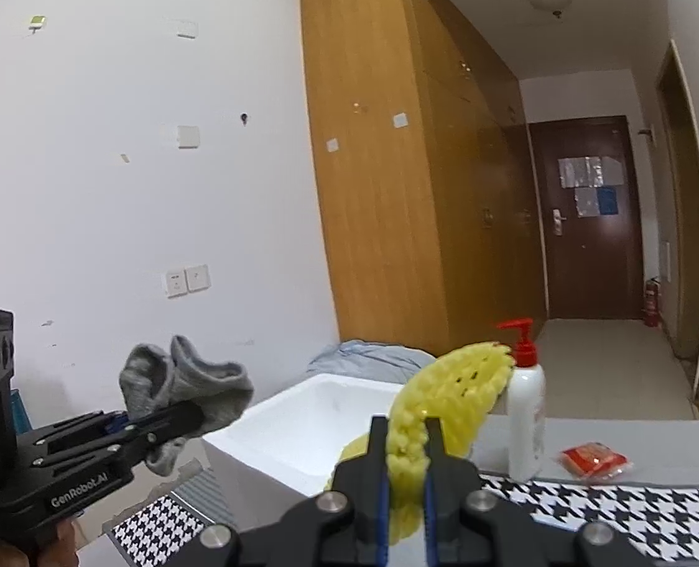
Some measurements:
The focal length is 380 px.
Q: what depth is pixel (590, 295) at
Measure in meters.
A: 3.266 meters
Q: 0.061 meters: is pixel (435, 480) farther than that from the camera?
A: yes
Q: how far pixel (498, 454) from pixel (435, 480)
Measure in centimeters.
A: 45.7 centimeters
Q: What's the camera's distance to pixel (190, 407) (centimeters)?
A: 20.9 centimeters
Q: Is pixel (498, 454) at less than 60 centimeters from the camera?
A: yes
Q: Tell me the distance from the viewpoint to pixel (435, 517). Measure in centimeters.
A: 6.5 centimeters
